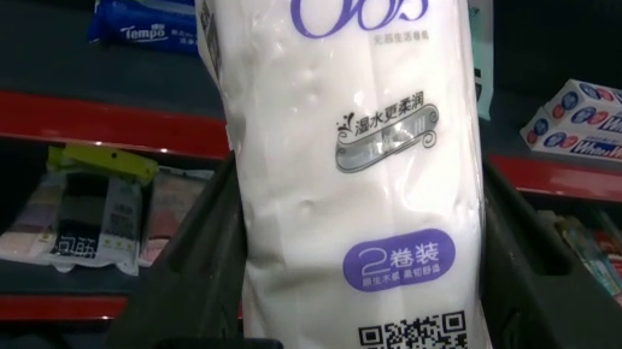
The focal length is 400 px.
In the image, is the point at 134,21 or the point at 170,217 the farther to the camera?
the point at 170,217

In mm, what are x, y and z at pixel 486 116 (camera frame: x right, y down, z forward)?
(212, -71, 478)

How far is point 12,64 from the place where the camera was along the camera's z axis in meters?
0.361

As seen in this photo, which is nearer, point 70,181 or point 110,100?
point 110,100

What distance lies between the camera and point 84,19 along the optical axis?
0.423 metres

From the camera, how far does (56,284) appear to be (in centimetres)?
64.3

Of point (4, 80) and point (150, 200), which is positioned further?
point (150, 200)

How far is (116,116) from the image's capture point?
0.362 metres

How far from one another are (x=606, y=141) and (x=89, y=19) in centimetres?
61.7

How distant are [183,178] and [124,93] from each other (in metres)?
0.426

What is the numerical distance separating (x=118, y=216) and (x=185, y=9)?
1.416ft

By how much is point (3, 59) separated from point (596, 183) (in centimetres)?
66.8

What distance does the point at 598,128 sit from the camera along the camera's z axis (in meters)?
0.464

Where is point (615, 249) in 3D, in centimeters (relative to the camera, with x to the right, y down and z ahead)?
(75.0, 18.6, 96.6)

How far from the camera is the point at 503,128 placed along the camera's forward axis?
0.489 meters

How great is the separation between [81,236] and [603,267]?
1083 mm

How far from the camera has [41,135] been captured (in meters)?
0.356

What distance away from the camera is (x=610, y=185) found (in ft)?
1.664

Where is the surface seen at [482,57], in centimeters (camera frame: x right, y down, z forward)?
(20.8, -14.4, 47.8)

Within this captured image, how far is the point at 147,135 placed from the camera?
1.221 feet

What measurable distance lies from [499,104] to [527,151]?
0.272 ft
